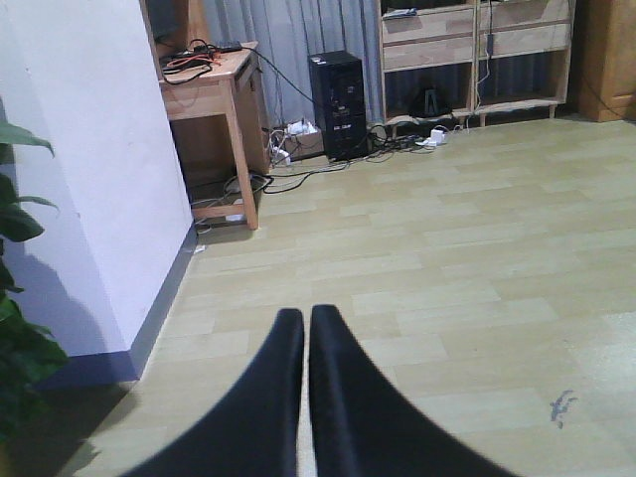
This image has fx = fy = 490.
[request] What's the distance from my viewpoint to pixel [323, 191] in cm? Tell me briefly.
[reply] Roughly 266 centimeters from the viewpoint.
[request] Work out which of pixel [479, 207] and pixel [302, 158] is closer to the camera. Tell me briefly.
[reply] Going with pixel [479, 207].
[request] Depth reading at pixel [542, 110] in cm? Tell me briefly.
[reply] It's about 344 centimeters away.
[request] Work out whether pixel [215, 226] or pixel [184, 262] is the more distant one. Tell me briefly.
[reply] Pixel [215, 226] is deeper.
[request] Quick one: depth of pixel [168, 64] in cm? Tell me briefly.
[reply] The camera is 225 centimeters from pixel [168, 64].
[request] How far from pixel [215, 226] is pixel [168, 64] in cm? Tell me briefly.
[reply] Just about 78 centimeters.
